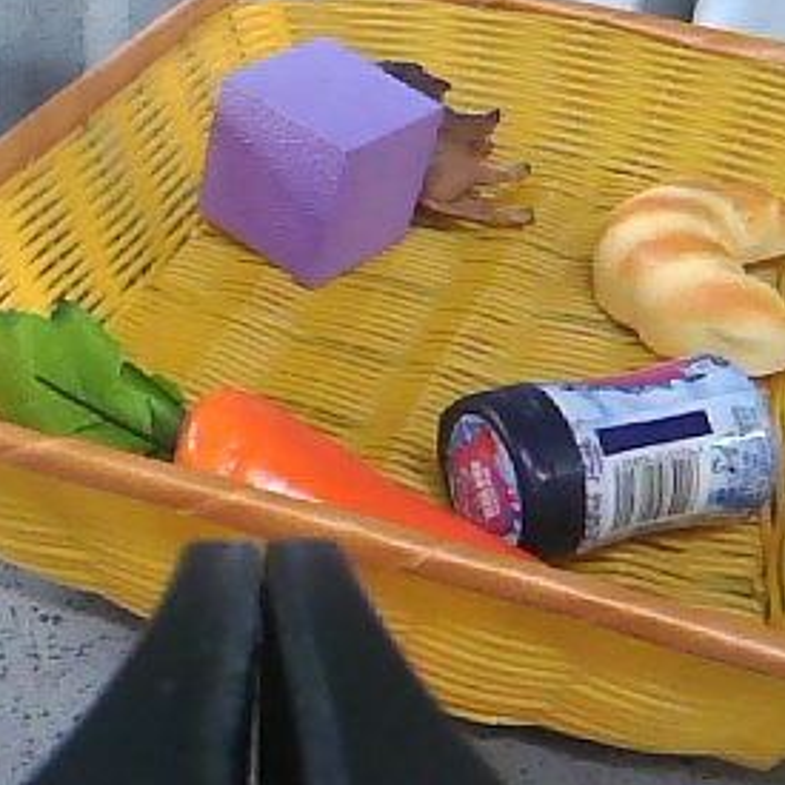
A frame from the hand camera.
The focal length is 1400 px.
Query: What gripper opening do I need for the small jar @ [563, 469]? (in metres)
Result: 0.042 metres.
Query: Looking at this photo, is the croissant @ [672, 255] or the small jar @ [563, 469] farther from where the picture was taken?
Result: The croissant.
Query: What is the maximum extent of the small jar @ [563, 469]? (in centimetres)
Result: 9.0 centimetres.
